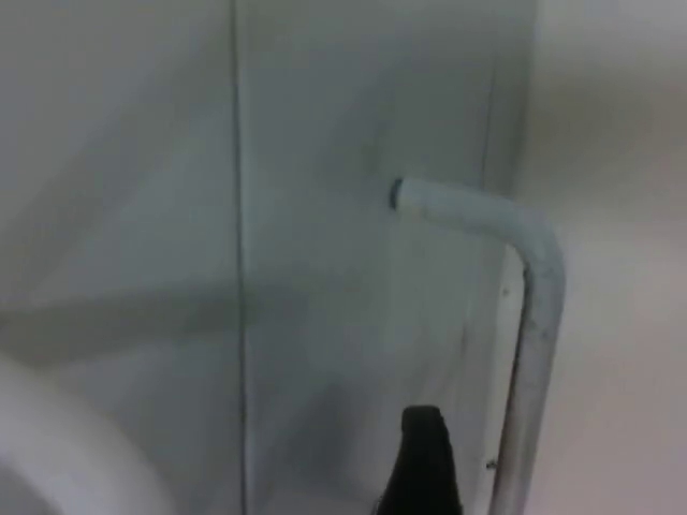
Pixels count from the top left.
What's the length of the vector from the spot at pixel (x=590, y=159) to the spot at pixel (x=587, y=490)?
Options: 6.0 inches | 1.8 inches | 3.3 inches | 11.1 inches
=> 3.3 inches
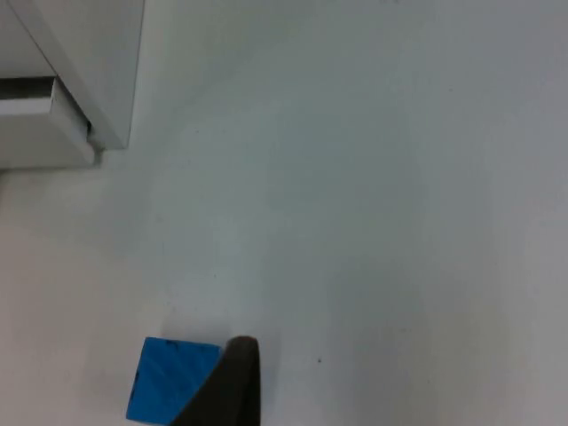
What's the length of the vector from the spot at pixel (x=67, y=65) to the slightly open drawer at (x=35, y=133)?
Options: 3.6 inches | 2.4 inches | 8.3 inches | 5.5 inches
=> 2.4 inches
